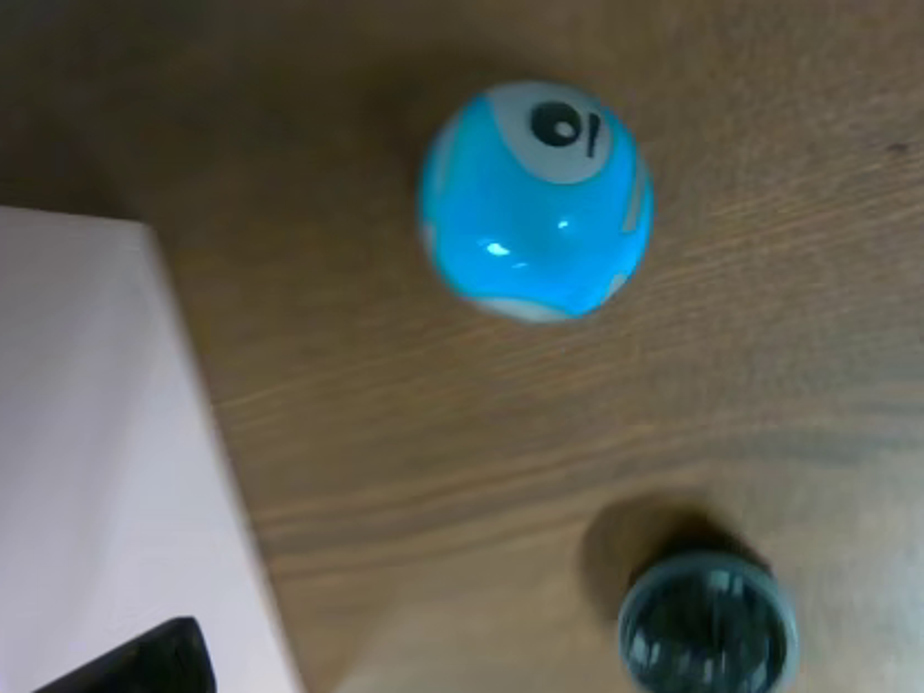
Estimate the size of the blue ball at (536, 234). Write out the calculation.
True size ≈ 5.5 cm
Edge pixels: (536, 83), (536, 319)
Apparent size = 319 − 83 = 236 px
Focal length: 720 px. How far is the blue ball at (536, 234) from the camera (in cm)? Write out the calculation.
Depth = focal length × true size / apparent size = 720 × 5.5 / 236 = 16.8 cm
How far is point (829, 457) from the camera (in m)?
0.214
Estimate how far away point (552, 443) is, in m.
0.228
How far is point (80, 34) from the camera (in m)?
0.233
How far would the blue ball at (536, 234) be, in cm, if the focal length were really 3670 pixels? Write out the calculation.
Depth = focal length × true size / apparent size = 3670 × 5.5 / 236 = 85.5 cm
